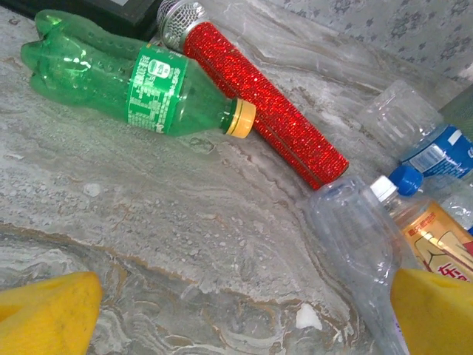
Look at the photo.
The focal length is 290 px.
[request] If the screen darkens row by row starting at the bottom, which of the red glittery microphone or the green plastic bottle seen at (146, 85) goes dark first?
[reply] the green plastic bottle
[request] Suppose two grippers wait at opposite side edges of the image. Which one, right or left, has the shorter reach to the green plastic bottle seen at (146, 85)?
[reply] left
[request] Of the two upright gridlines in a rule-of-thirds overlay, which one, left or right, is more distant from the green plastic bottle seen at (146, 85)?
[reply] right
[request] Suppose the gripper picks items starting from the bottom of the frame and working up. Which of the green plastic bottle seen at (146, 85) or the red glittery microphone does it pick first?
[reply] the green plastic bottle
